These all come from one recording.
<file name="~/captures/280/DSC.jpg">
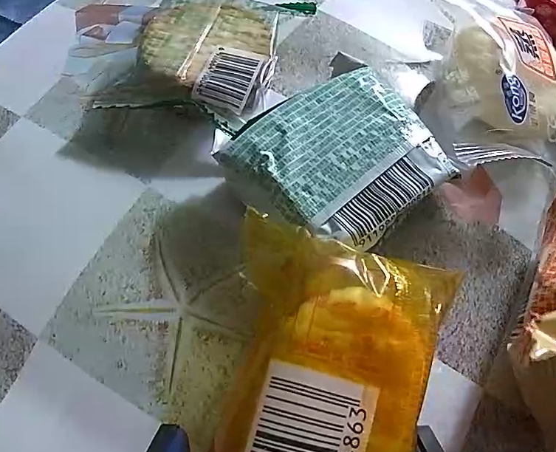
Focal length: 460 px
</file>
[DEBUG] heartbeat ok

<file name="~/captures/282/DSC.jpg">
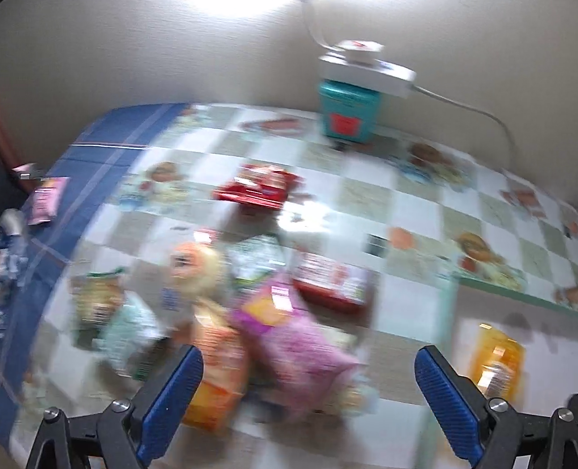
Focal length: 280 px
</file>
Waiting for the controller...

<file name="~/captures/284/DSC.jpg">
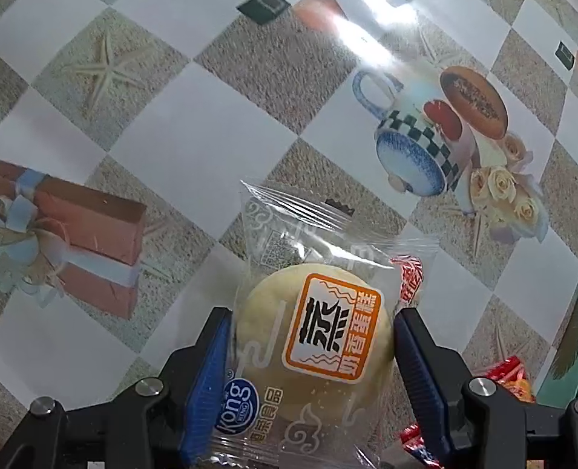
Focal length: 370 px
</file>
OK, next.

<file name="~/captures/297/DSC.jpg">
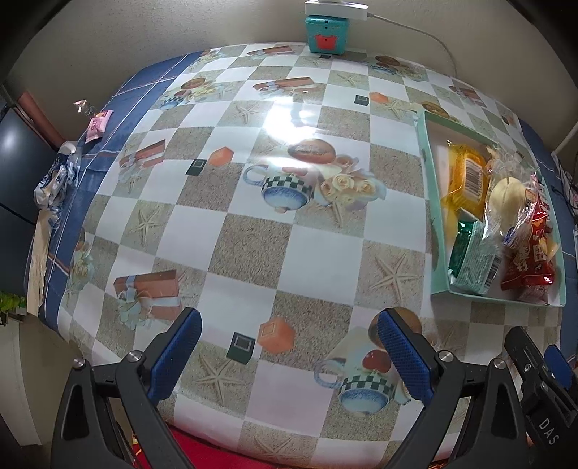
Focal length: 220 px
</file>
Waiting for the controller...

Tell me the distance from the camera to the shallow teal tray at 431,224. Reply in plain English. The shallow teal tray at 431,224 appears at a camera distance of 7.2 inches.
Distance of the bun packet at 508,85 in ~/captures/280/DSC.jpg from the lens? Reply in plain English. The range from the camera to the bun packet at 508,85 in ~/captures/280/DSC.jpg is 5.5 inches.
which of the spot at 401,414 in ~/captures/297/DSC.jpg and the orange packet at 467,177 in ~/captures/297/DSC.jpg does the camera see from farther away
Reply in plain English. Of the two, the spot at 401,414 in ~/captures/297/DSC.jpg and the orange packet at 467,177 in ~/captures/297/DSC.jpg, the farther is the orange packet at 467,177 in ~/captures/297/DSC.jpg.
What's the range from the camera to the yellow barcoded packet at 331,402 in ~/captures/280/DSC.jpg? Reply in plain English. The distance from the camera to the yellow barcoded packet at 331,402 in ~/captures/280/DSC.jpg is 3.4 inches.
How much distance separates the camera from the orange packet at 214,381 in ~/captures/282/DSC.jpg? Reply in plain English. The camera is separated from the orange packet at 214,381 in ~/captures/282/DSC.jpg by 7.1 inches.
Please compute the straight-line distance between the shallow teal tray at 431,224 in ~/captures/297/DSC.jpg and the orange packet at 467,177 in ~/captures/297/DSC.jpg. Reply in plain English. A string stretched from the shallow teal tray at 431,224 in ~/captures/297/DSC.jpg to the orange packet at 467,177 in ~/captures/297/DSC.jpg would measure 2.6 inches.
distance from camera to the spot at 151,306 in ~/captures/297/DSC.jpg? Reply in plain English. The estimated depth of the spot at 151,306 in ~/captures/297/DSC.jpg from the camera is 7.3 inches.
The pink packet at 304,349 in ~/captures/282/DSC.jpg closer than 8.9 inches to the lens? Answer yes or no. Yes
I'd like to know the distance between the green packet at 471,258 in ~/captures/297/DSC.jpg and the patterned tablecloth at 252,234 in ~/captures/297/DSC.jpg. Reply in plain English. The estimated distance from the patterned tablecloth at 252,234 in ~/captures/297/DSC.jpg to the green packet at 471,258 in ~/captures/297/DSC.jpg is 8.0 inches.
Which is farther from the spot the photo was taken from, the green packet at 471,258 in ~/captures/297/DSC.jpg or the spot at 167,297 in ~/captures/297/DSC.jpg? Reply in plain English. Of the green packet at 471,258 in ~/captures/297/DSC.jpg and the spot at 167,297 in ~/captures/297/DSC.jpg, the more distant from the viewpoint is the spot at 167,297 in ~/captures/297/DSC.jpg.
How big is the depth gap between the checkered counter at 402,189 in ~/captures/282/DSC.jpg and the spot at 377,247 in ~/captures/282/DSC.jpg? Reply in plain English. The checkered counter at 402,189 in ~/captures/282/DSC.jpg is more remote from the camera than the spot at 377,247 in ~/captures/282/DSC.jpg by 2.0 inches.
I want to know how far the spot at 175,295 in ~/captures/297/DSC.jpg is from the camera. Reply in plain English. The camera is separated from the spot at 175,295 in ~/captures/297/DSC.jpg by 7.4 inches.
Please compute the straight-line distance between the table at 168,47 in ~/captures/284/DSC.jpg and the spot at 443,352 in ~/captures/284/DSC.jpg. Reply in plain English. Measured point to point, the table at 168,47 in ~/captures/284/DSC.jpg and the spot at 443,352 in ~/captures/284/DSC.jpg are 7.0 inches apart.
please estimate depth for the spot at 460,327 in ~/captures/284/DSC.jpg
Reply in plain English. The spot at 460,327 in ~/captures/284/DSC.jpg has a depth from the camera of 6.8 inches.
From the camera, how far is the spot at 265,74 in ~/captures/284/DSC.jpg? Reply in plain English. The scene depth at the spot at 265,74 in ~/captures/284/DSC.jpg is 6.6 inches.
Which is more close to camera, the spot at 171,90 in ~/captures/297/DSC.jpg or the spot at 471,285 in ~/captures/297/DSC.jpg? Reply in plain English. Of the spot at 171,90 in ~/captures/297/DSC.jpg and the spot at 471,285 in ~/captures/297/DSC.jpg, the shallower in depth is the spot at 471,285 in ~/captures/297/DSC.jpg.
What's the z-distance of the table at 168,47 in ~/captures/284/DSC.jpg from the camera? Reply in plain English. Looking through the camera, the table at 168,47 in ~/captures/284/DSC.jpg is about 6.4 inches away.
